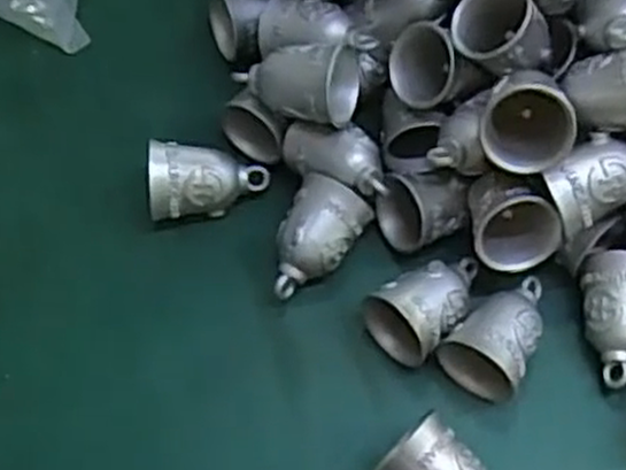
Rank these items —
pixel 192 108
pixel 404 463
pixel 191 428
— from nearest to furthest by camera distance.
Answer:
pixel 404 463
pixel 191 428
pixel 192 108

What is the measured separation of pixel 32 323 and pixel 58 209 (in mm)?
40

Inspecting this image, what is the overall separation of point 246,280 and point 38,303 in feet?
0.21

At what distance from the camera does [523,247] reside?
0.854 feet

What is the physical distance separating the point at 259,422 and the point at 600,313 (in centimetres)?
10.5

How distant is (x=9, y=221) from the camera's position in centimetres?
29.3

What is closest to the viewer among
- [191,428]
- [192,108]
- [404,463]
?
[404,463]

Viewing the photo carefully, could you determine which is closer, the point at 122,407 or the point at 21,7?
the point at 122,407

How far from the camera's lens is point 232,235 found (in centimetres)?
28.9

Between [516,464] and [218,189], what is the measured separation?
121 millimetres

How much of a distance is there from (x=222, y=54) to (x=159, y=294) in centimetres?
9.1

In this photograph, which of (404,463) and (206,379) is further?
(206,379)

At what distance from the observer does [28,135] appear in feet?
1.01

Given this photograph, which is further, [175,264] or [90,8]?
[90,8]

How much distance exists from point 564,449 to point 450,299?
55mm

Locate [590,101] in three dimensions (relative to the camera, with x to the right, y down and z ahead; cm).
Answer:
(7.7, -3.7, 24.5)

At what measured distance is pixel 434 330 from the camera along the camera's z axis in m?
0.25

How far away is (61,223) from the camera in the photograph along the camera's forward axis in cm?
29.3

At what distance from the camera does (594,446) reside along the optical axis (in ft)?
0.85

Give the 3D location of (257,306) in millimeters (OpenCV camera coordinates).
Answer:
(-17, 22, 279)

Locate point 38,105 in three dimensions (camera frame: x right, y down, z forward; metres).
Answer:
(-0.097, -0.046, 0.315)

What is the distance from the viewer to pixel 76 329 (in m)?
0.28

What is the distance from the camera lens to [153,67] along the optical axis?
1.044 ft
